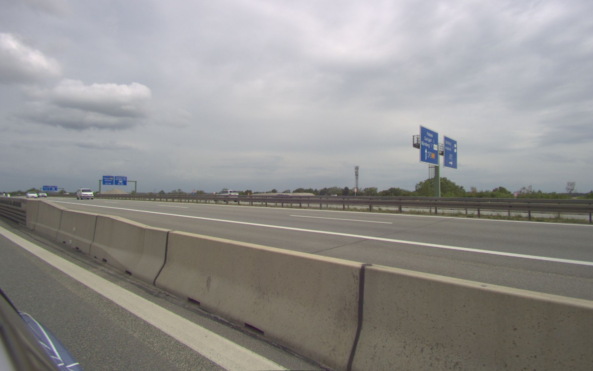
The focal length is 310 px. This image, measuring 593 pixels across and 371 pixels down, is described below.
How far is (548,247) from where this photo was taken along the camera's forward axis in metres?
7.19

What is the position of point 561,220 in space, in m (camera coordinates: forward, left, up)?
(12.96, -11.35, -1.47)

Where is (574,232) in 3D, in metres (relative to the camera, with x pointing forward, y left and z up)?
(9.32, -8.56, -1.43)

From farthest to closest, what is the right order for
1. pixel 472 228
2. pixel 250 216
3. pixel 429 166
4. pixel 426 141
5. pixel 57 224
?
pixel 429 166, pixel 426 141, pixel 250 216, pixel 472 228, pixel 57 224

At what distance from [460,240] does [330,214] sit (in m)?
9.61

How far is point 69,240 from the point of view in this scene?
8.44 metres

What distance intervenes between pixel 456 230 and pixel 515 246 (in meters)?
2.76

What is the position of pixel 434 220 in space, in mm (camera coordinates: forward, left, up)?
(13690, -6312, -1544)

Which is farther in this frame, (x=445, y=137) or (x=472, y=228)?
(x=445, y=137)

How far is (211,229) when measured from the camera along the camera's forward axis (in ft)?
38.2

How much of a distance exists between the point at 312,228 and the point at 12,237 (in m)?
10.0

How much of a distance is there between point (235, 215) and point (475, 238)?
40.9 feet

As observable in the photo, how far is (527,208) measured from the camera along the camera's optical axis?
1349cm

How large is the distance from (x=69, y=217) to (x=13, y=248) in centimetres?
141

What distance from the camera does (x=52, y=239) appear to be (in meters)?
9.52

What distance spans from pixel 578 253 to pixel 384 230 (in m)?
4.94

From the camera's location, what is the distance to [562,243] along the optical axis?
7745 millimetres

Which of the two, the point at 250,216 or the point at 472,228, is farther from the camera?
the point at 250,216

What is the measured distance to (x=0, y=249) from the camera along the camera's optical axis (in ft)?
26.4

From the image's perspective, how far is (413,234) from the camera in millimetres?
9697

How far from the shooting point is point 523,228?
10.5m

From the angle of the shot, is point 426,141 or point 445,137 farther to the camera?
point 445,137

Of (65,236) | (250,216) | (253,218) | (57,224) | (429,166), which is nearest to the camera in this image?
(65,236)
